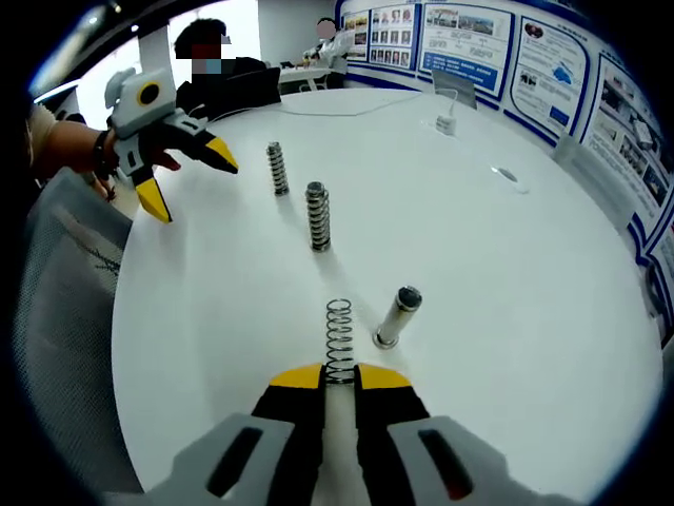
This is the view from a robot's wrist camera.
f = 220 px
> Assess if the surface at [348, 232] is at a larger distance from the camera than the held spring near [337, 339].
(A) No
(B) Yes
B
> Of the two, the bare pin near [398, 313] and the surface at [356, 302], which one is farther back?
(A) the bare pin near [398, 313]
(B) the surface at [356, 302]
B
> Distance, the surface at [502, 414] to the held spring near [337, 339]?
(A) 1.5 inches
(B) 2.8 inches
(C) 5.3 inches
C
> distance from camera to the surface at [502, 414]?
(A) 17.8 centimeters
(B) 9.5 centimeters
B
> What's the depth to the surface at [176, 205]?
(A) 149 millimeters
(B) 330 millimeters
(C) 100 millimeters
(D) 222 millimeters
D
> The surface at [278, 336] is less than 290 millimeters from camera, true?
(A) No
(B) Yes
B
